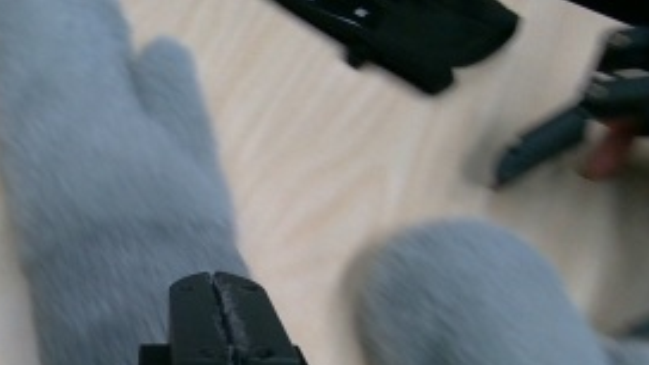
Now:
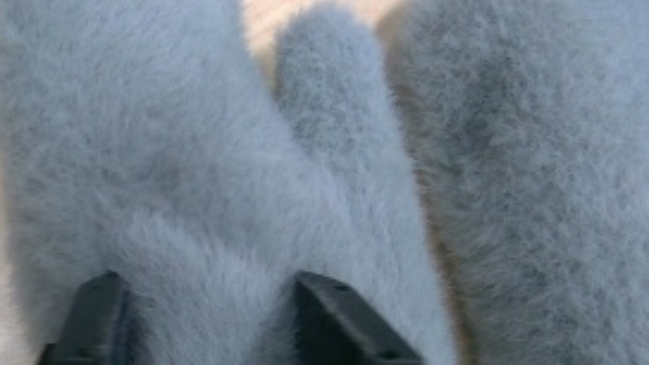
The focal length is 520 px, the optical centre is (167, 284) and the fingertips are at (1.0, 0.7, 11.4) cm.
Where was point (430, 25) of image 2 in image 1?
[387, 296]
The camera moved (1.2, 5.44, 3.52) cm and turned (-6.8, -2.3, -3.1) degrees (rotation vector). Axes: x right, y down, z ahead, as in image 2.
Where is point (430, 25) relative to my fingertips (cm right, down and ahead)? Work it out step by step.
Same point in image 1: (387, 296)
Lens distortion: small
Corrected for the turn = (387, 296) rotated by (6.8, 2.3, 3.1) degrees = (413, 247)
Shift in y = 247 - 25 = 222 px
Pixels from centre = 247 - 284 = -37 px
Depth = (focal length * move down - pixels from centre * move ahead) / shift = (520 * 5.44 - (-37) * 3.52) / 222 = (2828.8 - (-130.24)) / 222 = 2959.04 / 222 = 13.3 cm
Right of the camera = (x - centre x) * depth / focal length = (430 - 167) * 13.3 / 520 = 6.7 cm
Down from the camera = (y - centre y) * depth / focal length = (25 - 284) * 13.3 / 520 = -6.6 cm
From the fingertips = (right, down, depth) - fingertips = (6.7, -6.6, 13.3) - (1.0, 0.7, 11.4) = (5.7, -7.3, 1.9) cm
Would the fingertips close on that exact spot? no
